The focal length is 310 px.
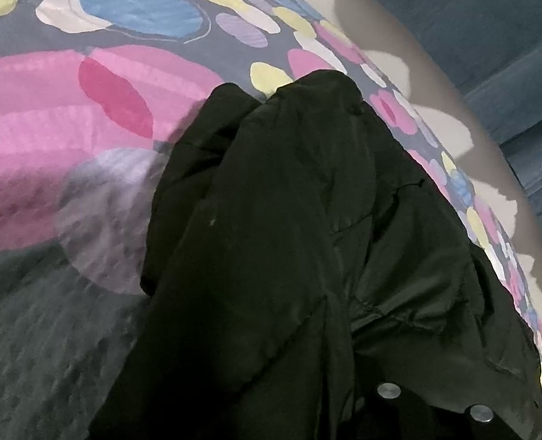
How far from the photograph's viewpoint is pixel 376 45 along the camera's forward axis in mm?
740

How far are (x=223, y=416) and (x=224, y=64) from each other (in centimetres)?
27.1

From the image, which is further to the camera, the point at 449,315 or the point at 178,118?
the point at 178,118

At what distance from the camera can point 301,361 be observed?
2.94 inches

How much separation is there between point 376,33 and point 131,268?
0.89 m

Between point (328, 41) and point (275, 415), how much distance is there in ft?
2.10

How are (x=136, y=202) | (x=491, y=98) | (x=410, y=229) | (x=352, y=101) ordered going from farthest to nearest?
(x=491, y=98) → (x=352, y=101) → (x=410, y=229) → (x=136, y=202)

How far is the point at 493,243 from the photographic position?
24.25 inches

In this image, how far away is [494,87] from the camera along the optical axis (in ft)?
1.94

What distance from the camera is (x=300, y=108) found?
15.7 centimetres

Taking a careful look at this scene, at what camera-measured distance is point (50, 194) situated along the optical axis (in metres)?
0.10

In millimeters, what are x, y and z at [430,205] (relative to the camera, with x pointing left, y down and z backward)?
(-99, -11, -173)

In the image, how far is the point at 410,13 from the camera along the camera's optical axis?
574 mm

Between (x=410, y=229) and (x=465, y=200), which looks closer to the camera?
(x=410, y=229)

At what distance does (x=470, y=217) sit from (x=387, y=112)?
0.986 feet

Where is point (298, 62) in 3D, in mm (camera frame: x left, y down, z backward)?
(-31, -214, -374)

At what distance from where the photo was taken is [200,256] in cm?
8.3

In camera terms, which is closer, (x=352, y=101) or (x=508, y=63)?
(x=352, y=101)

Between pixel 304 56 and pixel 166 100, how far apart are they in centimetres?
30.4

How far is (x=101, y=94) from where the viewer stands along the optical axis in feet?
0.48

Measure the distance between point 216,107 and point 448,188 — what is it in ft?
1.82

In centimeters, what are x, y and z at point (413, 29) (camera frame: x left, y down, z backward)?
(-33.4, -49.5, -59.9)

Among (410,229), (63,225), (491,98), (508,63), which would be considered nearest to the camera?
(63,225)
